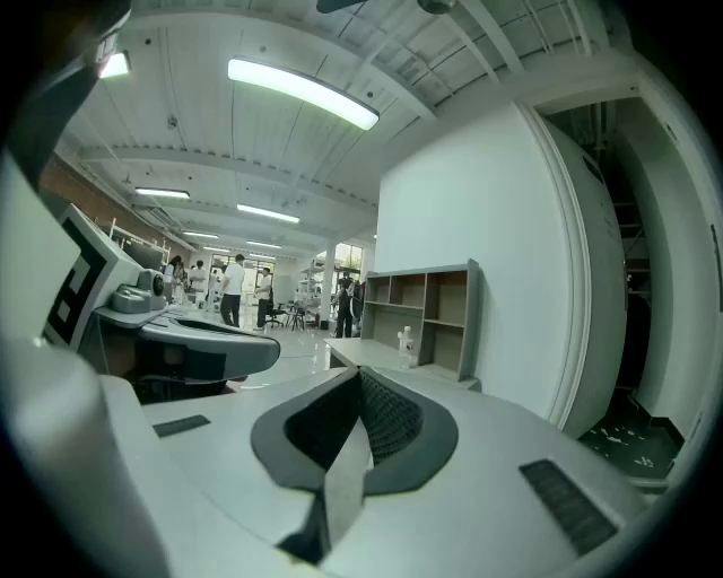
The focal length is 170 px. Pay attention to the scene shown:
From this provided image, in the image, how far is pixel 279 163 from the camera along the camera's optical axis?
1959 millimetres

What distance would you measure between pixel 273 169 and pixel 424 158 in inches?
84.15

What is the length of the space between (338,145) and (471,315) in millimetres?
2250

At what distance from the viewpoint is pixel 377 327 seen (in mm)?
1263

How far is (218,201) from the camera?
272.5cm

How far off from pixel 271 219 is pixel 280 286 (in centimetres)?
174.5

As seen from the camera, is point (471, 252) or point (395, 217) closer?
point (471, 252)

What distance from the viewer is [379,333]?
49.26 inches

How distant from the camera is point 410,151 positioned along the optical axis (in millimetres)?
1127

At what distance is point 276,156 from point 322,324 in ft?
11.678

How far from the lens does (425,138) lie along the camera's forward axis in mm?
1001

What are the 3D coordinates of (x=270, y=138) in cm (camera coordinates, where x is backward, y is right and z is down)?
(-151.4, -109.6, -176.8)

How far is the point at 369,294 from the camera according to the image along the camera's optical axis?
4.147 ft

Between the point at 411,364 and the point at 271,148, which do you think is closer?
the point at 411,364

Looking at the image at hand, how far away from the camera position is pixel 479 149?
2.236 feet

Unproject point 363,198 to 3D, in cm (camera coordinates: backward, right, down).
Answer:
(-284.4, 1.8, -156.3)

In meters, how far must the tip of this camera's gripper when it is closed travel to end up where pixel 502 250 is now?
0.841

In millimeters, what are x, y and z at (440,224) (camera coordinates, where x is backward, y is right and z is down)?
(-904, 449, -356)

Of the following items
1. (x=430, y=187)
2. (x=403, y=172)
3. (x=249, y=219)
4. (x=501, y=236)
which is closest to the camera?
(x=501, y=236)

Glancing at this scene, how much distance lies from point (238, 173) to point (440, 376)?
11.277 feet

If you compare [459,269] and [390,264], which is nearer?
[459,269]

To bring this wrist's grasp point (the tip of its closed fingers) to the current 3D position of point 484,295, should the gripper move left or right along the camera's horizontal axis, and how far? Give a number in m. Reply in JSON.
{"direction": "right", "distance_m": 0.563}

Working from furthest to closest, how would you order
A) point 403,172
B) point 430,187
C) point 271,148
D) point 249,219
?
point 249,219 → point 271,148 → point 403,172 → point 430,187

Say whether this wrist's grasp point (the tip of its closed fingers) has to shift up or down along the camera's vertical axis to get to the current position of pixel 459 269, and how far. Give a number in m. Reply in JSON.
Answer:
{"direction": "up", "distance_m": 0.131}

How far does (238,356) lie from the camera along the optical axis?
0.097 metres

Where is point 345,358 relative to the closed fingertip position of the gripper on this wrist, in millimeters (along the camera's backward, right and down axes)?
(-801, -88, 354)

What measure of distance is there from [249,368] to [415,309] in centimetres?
97.4
